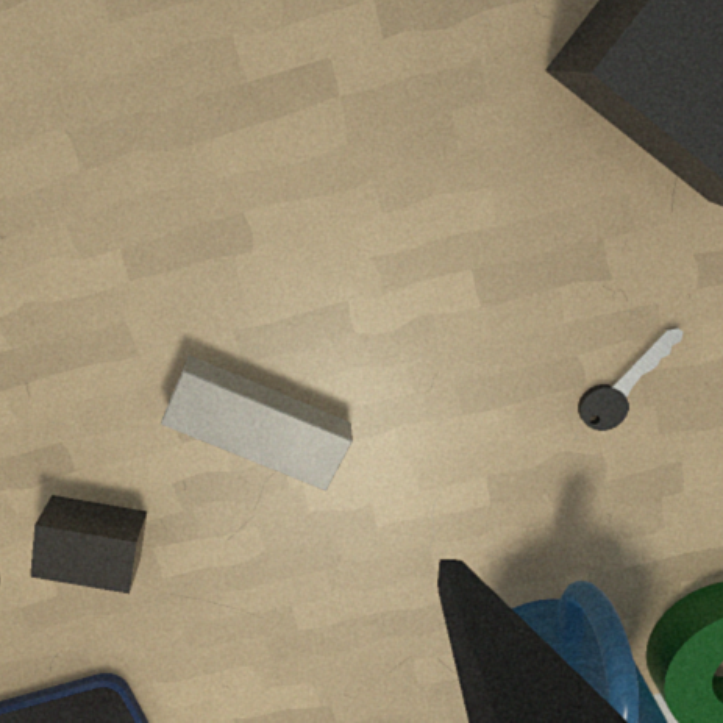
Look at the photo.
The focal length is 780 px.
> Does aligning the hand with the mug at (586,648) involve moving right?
Yes
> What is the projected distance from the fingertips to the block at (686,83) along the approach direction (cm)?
About 13.7 cm
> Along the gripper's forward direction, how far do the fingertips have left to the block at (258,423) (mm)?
About 165 mm
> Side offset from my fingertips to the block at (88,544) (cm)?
6.7 cm left
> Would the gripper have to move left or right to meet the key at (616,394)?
Right
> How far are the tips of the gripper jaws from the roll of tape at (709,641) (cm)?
About 28.5 cm
